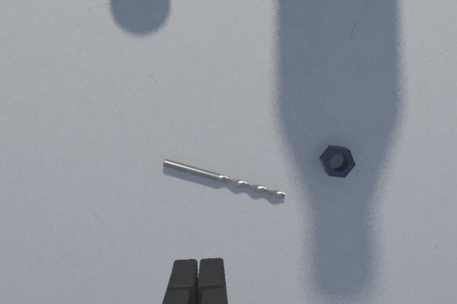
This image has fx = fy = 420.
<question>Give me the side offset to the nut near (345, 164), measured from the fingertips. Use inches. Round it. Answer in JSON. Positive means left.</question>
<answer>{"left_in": -3}</answer>
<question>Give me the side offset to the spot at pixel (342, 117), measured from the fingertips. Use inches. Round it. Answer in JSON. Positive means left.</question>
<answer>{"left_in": -3}</answer>
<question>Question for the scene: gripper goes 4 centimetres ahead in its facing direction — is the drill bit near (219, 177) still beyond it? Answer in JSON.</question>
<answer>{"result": true}</answer>
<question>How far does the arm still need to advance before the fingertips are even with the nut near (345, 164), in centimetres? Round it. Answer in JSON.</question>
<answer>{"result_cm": 9}</answer>
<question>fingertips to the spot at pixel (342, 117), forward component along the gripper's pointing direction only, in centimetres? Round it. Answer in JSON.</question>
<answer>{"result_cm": 10}</answer>
